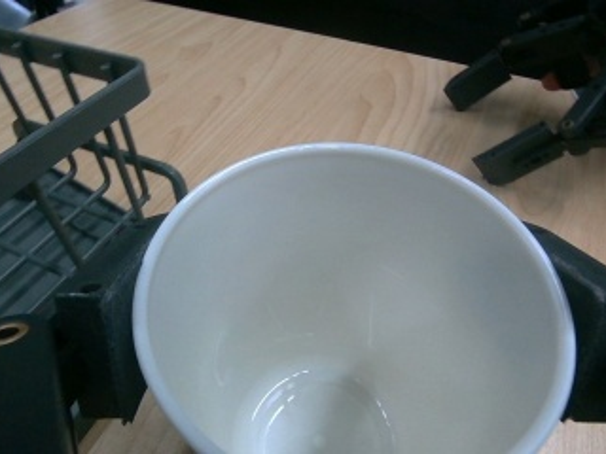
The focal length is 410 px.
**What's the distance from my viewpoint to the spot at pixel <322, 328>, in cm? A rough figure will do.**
12cm from the camera.

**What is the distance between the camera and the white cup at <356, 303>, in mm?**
It's 111mm away.

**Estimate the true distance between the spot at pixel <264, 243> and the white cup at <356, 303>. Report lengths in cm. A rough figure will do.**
They're about 3cm apart.

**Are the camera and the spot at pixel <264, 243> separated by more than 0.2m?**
No.

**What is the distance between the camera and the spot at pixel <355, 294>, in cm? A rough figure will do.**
I'd estimate 11cm.

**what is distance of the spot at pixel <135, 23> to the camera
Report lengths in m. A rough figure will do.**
About 0.40m.

